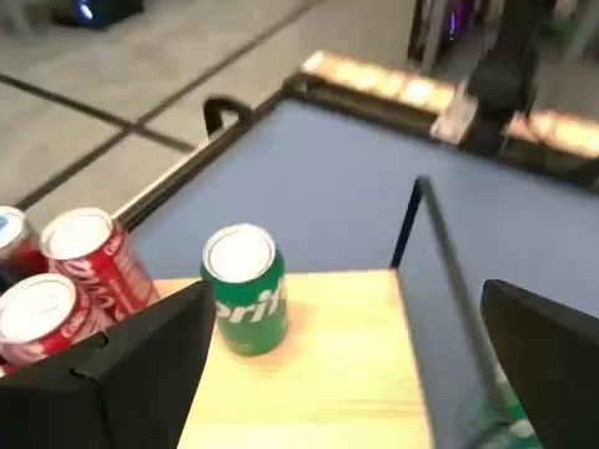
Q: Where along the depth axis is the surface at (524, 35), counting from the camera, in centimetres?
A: ~48.5 cm.
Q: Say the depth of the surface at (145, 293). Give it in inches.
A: ~14.3 in.
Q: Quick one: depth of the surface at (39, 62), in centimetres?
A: ~264.2 cm.
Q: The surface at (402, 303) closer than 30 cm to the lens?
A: No.
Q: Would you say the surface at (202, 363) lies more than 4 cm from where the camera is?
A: Yes.
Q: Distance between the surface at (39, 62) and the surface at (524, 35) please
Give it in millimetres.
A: ~3020 mm.
